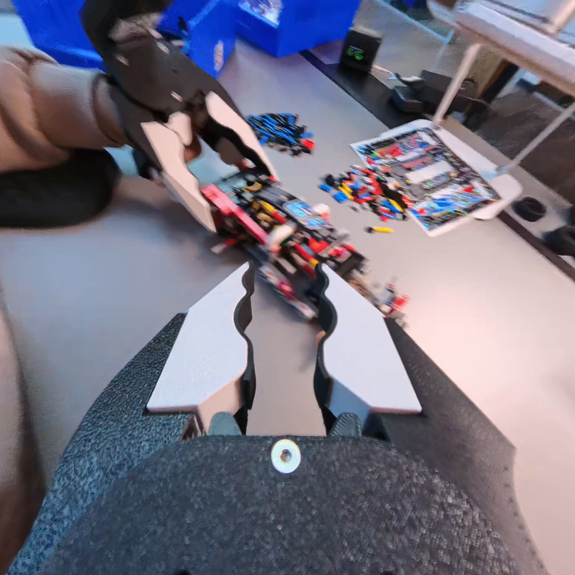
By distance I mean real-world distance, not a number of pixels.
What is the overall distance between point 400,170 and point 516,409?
0.344 metres

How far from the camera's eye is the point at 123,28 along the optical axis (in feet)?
0.585

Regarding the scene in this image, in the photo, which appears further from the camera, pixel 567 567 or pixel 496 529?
pixel 567 567

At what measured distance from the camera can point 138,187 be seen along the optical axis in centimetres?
29.1

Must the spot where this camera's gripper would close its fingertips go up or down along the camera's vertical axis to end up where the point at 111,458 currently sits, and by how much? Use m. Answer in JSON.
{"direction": "down", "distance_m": 0.052}

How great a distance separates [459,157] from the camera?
407 millimetres

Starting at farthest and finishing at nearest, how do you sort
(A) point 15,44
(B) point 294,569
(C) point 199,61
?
1. (A) point 15,44
2. (C) point 199,61
3. (B) point 294,569

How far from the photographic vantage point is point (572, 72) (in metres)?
0.246

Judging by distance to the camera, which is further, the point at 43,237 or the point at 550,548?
the point at 43,237

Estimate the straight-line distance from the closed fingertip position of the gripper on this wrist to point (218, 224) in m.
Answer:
0.143

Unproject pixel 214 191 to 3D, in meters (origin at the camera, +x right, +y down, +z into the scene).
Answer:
(-0.073, -0.097, 0.244)

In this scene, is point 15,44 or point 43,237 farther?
point 15,44

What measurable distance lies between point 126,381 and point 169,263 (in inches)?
8.12

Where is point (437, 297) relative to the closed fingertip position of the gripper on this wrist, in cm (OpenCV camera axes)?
(17.8, 2.7, 13.3)

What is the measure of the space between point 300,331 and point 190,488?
19.8cm

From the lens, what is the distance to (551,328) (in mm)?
291

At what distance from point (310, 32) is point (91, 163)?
1.810ft

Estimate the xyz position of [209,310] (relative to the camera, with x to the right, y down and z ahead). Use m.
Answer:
(-0.031, 0.009, 0.095)

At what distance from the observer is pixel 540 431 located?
0.758 ft

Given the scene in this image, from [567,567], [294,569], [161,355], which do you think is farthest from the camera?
[567,567]

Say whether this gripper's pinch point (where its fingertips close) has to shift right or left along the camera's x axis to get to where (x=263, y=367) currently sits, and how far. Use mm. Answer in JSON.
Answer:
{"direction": "left", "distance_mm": 21}

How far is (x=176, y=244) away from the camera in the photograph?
0.263m

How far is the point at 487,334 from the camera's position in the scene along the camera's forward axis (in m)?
0.273

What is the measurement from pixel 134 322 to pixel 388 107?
586 mm

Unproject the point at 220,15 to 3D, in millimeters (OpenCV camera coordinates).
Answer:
(-102, -414, 368)

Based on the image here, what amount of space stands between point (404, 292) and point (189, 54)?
398 millimetres

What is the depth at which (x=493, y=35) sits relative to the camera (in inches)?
10.93
